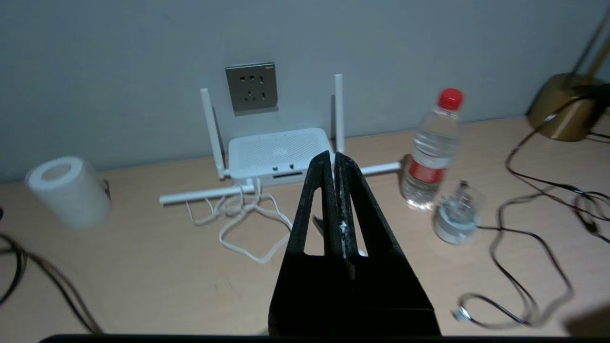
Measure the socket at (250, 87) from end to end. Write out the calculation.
Actual size ≈ 8.8 cm
Endpoints: (229, 89), (276, 85)
Size in pixels = sqrt((276 - 229)^2 + (89 - 85)^2) = 47 px
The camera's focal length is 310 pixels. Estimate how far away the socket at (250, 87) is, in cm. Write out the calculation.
Distance from the camera = focal length * actual size / size in pixels = 310 * 8.8 / 47 = 58.0 cm
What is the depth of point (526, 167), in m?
0.632
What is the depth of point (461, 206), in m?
0.474
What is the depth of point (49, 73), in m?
0.506
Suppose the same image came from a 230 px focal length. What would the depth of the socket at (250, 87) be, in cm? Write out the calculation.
Distance from the camera = focal length * actual size / size in pixels = 230 * 8.8 / 47 = 43.1 cm
